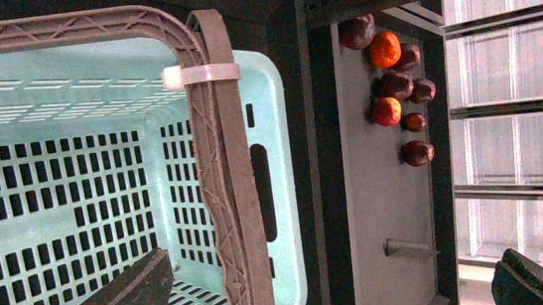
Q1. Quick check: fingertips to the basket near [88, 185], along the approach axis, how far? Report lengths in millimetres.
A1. 288

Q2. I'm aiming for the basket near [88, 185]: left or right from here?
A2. left

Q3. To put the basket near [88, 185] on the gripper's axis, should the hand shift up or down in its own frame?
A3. down

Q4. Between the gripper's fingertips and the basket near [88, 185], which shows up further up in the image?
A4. the basket near [88, 185]

